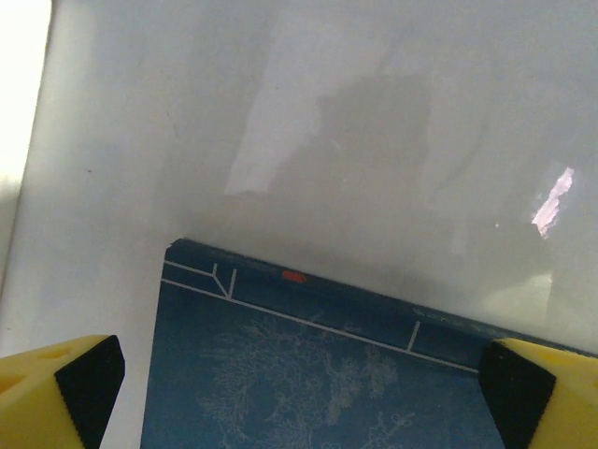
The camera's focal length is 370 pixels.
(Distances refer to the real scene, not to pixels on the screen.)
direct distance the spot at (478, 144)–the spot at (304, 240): 5 centimetres
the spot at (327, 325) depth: 10 centimetres
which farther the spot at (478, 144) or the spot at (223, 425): the spot at (223, 425)
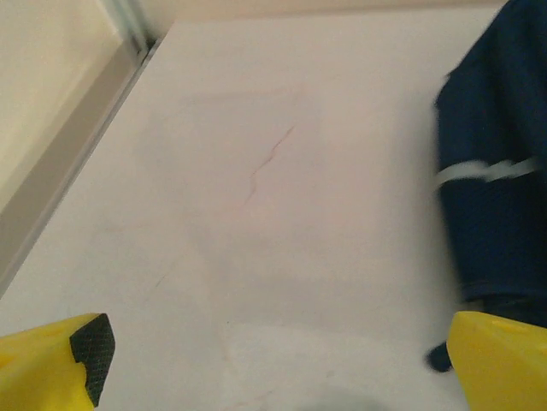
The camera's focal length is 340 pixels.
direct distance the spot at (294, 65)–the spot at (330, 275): 26 centimetres
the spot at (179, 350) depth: 22 centimetres
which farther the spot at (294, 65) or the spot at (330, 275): the spot at (294, 65)
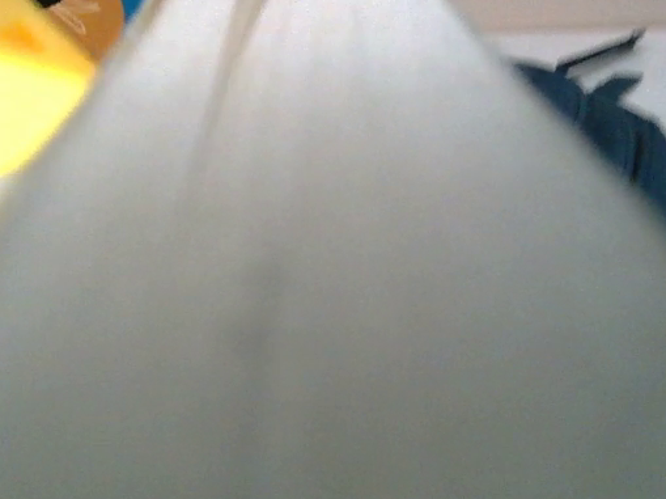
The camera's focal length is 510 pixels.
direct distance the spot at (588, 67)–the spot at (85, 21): 60 centimetres
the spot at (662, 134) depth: 31 centimetres
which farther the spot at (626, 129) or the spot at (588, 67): the spot at (588, 67)
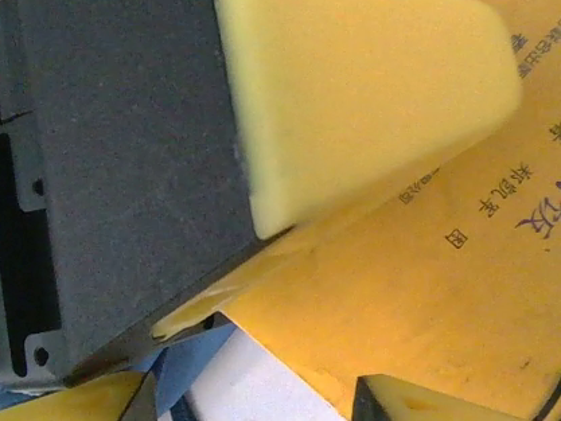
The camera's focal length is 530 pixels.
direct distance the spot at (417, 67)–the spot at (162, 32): 3 centimetres
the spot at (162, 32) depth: 6 centimetres
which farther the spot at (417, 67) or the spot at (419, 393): the spot at (419, 393)
